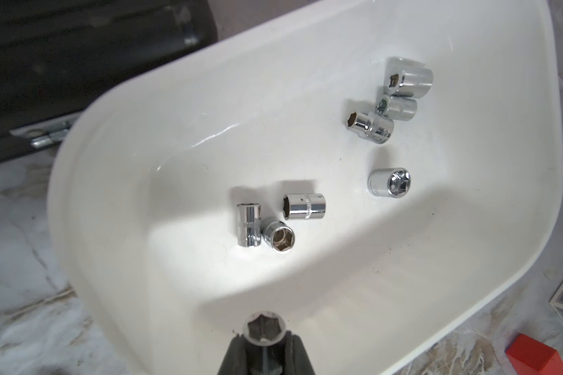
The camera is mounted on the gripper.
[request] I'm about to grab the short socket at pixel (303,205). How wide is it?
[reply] 15 mm
